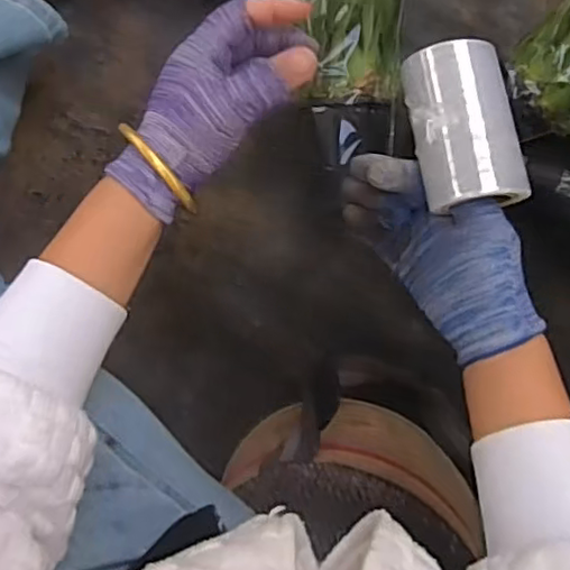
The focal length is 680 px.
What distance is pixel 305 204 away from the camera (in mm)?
701

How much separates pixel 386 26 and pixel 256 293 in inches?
11.88

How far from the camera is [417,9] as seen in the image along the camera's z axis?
0.659 m

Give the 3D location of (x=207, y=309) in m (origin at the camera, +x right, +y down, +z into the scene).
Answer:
(-0.084, 0.019, 0.735)

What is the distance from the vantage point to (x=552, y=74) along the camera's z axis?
0.565 meters

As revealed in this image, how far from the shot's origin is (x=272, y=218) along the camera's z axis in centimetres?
71.0

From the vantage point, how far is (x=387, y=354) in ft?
2.276

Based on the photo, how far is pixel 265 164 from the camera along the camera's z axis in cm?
70.4

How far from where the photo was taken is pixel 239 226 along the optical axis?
2.350 ft

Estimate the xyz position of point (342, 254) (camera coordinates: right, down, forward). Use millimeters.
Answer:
(57, -36, 699)

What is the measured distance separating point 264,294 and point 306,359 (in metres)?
0.076

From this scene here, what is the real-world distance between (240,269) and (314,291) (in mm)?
80

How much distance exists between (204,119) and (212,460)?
1.520ft

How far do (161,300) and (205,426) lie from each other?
0.447 ft

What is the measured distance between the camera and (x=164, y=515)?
0.475m

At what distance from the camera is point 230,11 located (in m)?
0.389

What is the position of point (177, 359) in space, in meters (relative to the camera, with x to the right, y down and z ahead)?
(-0.115, 0.071, 0.747)
